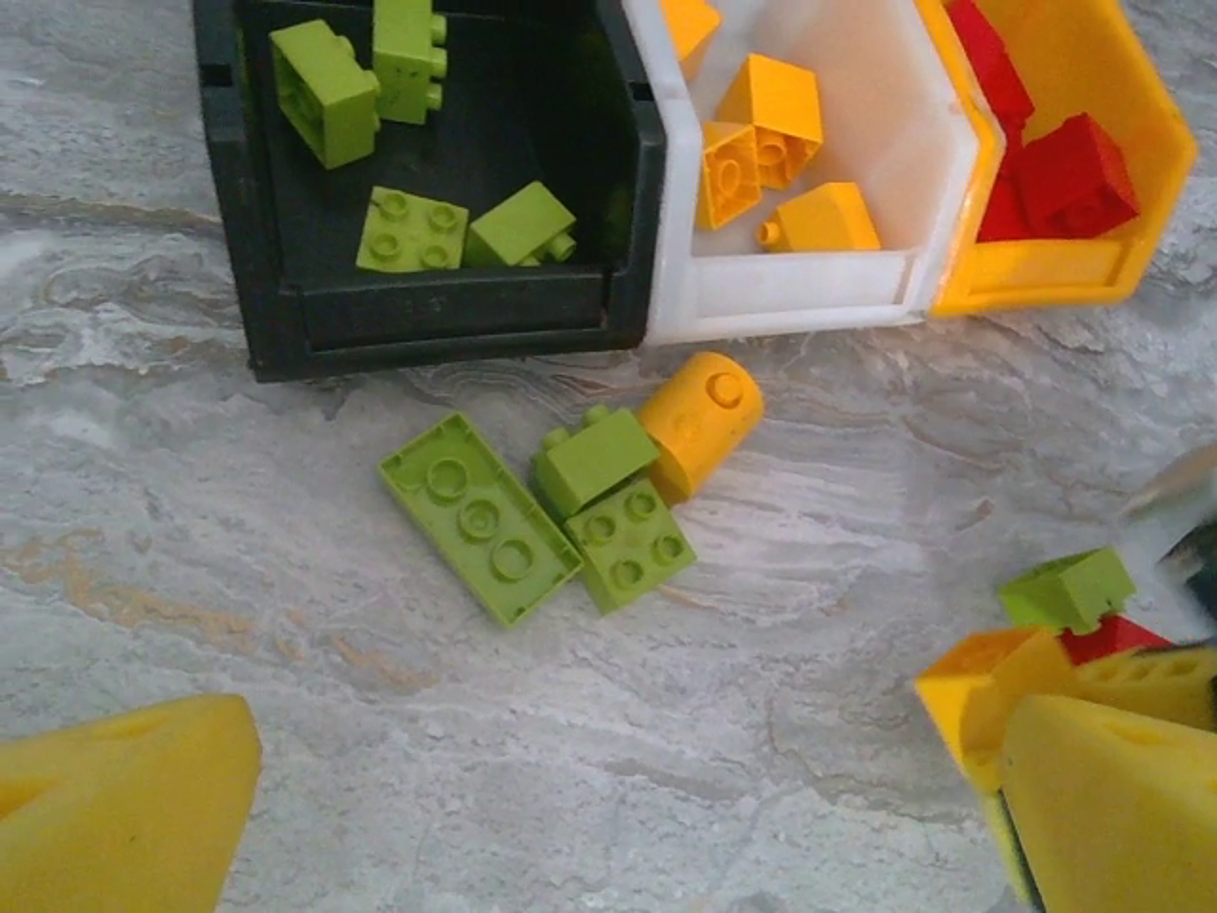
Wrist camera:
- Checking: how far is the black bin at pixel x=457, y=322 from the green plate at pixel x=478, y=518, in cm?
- 6.0 centimetres
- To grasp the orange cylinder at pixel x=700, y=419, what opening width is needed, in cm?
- 3.2 centimetres
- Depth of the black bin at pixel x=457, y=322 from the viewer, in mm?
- 224 millimetres
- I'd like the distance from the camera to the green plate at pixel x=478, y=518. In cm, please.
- 23.3 centimetres
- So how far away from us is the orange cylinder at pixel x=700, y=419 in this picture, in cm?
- 24.5 centimetres
